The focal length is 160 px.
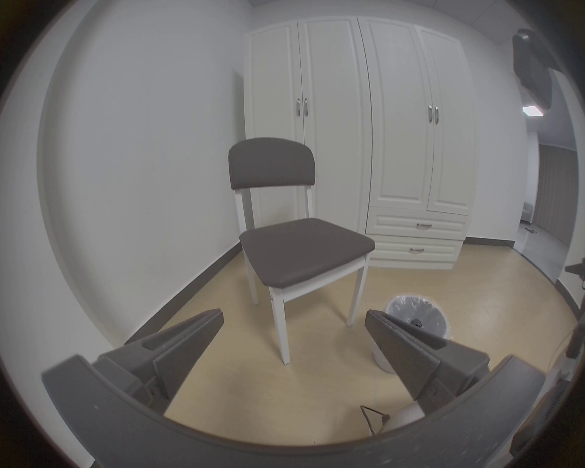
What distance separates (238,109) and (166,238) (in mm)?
1205

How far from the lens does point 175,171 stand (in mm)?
692

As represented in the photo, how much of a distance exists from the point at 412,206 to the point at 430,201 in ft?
0.431

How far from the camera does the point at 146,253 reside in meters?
0.573

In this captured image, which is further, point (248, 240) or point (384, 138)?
point (384, 138)

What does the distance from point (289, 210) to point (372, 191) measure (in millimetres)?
542

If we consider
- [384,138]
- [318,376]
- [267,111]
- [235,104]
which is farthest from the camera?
[235,104]

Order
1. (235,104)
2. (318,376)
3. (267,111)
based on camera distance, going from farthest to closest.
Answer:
(235,104), (267,111), (318,376)

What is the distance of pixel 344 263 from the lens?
1.354ft

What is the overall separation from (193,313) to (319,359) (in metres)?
0.686

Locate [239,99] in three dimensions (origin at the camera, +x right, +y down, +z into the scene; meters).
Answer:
(-0.472, -1.199, 1.093)

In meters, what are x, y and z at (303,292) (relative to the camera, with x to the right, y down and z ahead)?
(0.030, 0.152, 0.398)

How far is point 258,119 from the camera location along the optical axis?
868mm

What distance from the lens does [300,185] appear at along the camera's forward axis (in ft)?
2.355

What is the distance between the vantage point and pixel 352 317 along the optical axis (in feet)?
2.025

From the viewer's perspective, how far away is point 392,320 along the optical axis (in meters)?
0.067

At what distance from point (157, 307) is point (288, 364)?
684 millimetres

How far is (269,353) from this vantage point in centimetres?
54.4

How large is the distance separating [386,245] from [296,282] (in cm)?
89.7

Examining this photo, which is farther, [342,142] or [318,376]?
[342,142]

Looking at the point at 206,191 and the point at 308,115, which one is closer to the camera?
the point at 308,115

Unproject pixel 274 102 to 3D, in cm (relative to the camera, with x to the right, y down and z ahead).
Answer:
(-10.7, -81.9, 80.3)

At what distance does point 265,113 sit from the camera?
843 mm
